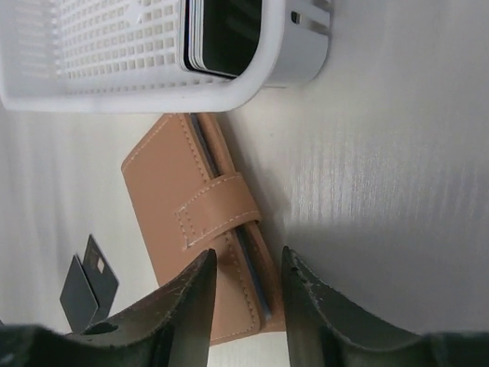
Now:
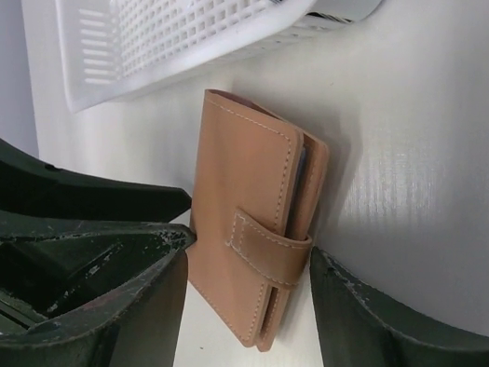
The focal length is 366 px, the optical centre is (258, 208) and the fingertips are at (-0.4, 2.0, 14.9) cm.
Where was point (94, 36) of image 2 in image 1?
[31, 25]
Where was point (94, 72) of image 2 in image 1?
[31, 64]
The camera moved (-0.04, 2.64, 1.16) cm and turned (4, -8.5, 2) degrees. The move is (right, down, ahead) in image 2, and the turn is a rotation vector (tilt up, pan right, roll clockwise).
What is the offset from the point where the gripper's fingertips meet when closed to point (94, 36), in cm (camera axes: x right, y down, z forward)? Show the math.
Same point in image 1: (31, 25)
Lens distortion: small
Without the rotation = (31, 25) rotated by (-4, 8.5, -2) degrees = (101, 74)
Parallax in y = 74 − 36 = 38 px
Pixels from centre = 74 − 208 = -134 px
Depth = (focal length × move down − pixels from centre × move ahead) ÷ parallax = (366 × 2.64 − (-134) × 1.16) ÷ 38 = (966.24 − (-155.44)) ÷ 38 = 1121.68 ÷ 38 = 29.5 cm
Right of the camera ≈ -13.4 cm
Down from the camera ≈ -14.0 cm
Offset = (right, down, depth) − fingertips = (-13.4, -14.0, 29.5) − (-0.4, 2.0, 14.9) = (-13.0, -16.0, 14.6) cm
Would the fingertips close on that exact spot? no
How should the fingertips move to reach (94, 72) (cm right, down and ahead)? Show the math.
Same point in image 1: (31, 64)
Lens distortion: small
Without the rotation = (31, 64) rotated by (-4, 8.5, -2) degrees = (101, 109)
Parallax in y = 109 − 72 = 37 px
Pixels from centre = 109 − 208 = -99 px
Depth = (focal length × move down − pixels from centre × move ahead) ÷ parallax = (366 × 2.64 − (-99) × 1.16) ÷ 37 = (966.24 − (-114.84)) ÷ 37 = 1081.08 ÷ 37 = 29.2 cm
Right of the camera ≈ -13.2 cm
Down from the camera ≈ -11.0 cm
Offset = (right, down, depth) − fingertips = (-13.2, -11.0, 29.2) − (-0.4, 2.0, 14.9) = (-12.8, -13.0, 14.3) cm
Would the fingertips close on that exact spot? no
